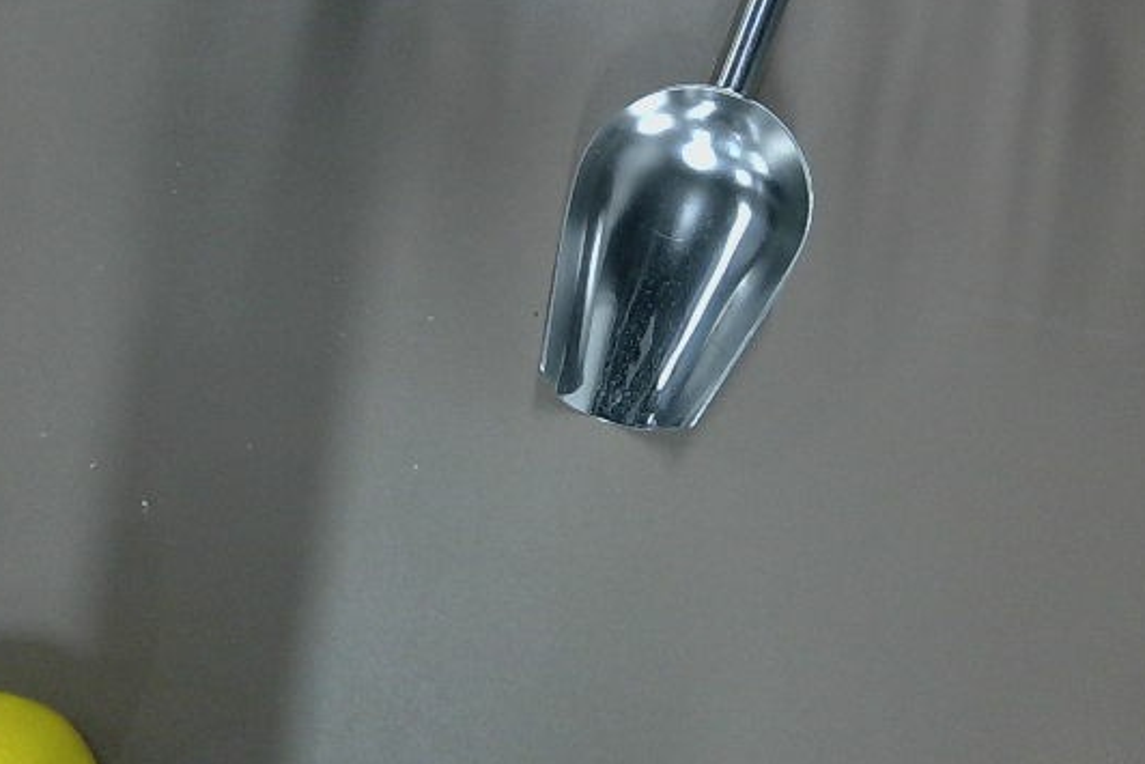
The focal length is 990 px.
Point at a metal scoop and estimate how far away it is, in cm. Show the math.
Position in the image: (691, 199)
Edge pixels: (630, 104), (809, 193)
Apparent span = sqrt((809 - 630)^2 + (193 - 104)^2) = 200 px
Physical span ≈ 8.1 cm
Depth = focal length * physical span / apparent span = 990 * 8.1 / 200 = 40.1 cm
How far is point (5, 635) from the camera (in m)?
0.411
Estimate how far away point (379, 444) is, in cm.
42.6
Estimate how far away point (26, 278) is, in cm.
41.7
